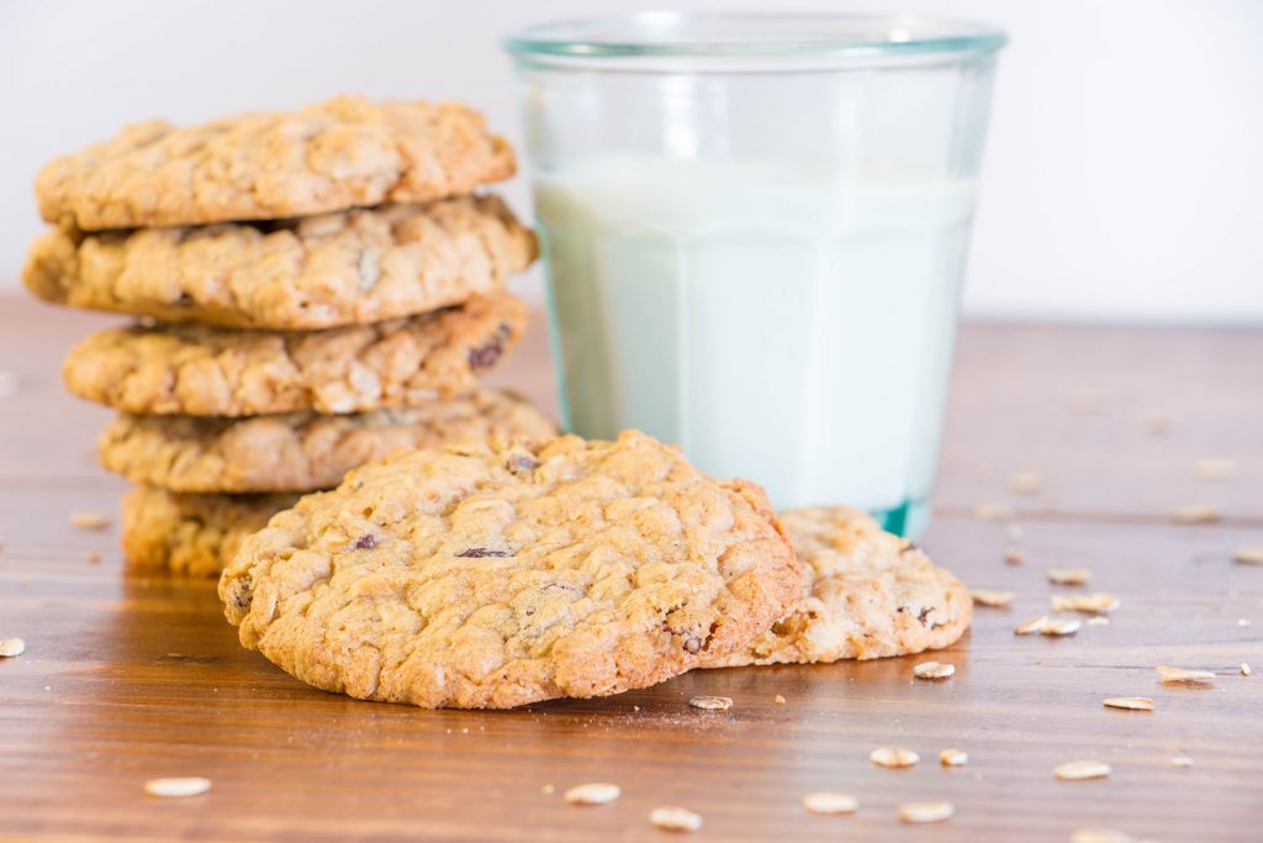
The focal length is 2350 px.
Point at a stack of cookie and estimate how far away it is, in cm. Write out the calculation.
Location: (281, 306)
Edge pixels: (77, 393), (502, 204)
Size in the image = sqrt((502 - 77)**2 + (393 - 204)**2) = 465 px
Physical size ~ 7.5 cm
Distance = focal length * physical size / size in the image = 2350 * 7.5 / 465 = 37.9 cm
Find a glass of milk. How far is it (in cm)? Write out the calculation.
Location: (760, 236)
Edge pixels: (674, 12), (889, 528)
Size in the image = sqrt((889 - 674)**2 + (528 - 12)**2) = 559 px
Physical size ~ 9.4 cm
Distance = focal length * physical size / size in the image = 2350 * 9.4 / 559 = 39.5 cm
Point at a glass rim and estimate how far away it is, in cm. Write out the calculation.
Location: (751, 35)
Edge pixels: (502, 42), (1005, 35)
Size in the image = sqrt((1005 - 502)**2 + (42 - 35)**2) = 503 px
Physical size ~ 8.9 cm
Distance = focal length * physical size / size in the image = 2350 * 8.9 / 503 = 41.6 cm
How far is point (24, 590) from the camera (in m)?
0.383
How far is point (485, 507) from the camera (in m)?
0.353
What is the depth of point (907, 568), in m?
0.363
